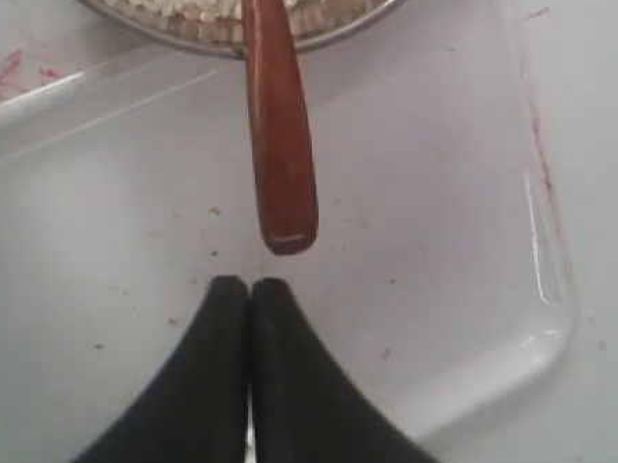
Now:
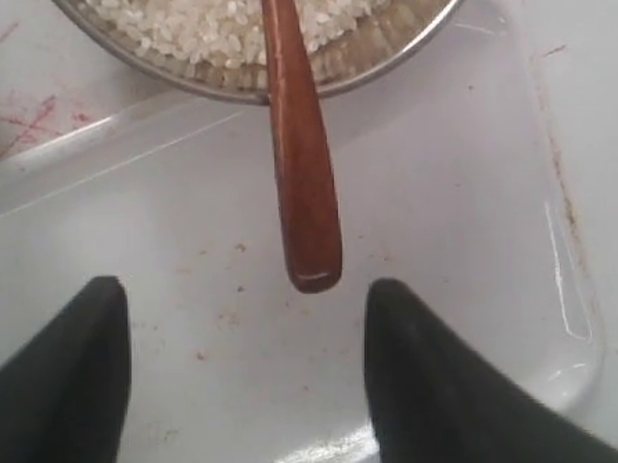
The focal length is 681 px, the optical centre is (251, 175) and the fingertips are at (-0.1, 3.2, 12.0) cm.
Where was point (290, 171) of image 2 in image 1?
[266, 130]
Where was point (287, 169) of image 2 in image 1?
[262, 128]
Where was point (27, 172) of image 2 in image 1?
out of view
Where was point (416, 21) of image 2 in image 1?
out of view
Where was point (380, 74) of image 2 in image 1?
[360, 28]
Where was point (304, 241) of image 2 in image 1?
[278, 203]
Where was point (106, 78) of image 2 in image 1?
[75, 31]
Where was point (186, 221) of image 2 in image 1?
[159, 183]
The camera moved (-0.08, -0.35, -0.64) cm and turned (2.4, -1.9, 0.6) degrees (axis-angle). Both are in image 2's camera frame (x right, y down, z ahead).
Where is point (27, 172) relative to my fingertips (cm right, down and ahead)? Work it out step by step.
Match in image 1: out of view, so can't triangulate
Depth by eye: about 23.1 cm
Right of the camera = (x - centre x) * depth / focal length = (27 - 251) * 23.1 / 681 = -7.6 cm
Down from the camera = (y - centre y) * depth / focal length = (172 - 175) * 23.1 / 681 = -0.1 cm
Offset = (right, down, depth) - fingertips = (-7.6, -0.1, 23.1) - (-0.1, 3.2, 12.0) = (-7.5, -3.3, 11.1) cm
Is that point where the fingertips would close? no
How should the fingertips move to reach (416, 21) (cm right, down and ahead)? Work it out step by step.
Match in image 1: out of view, so can't triangulate
Depth by eye: about 19.7 cm
Right of the camera = (x - centre x) * depth / focal length = (416 - 251) * 19.7 / 681 = 4.8 cm
Down from the camera = (y - centre y) * depth / focal length = (21 - 175) * 19.7 / 681 = -4.5 cm
Offset = (right, down, depth) - fingertips = (4.8, -4.5, 19.7) - (-0.1, 3.2, 12.0) = (4.9, -7.7, 7.7) cm
Is that point where the fingertips would close? no
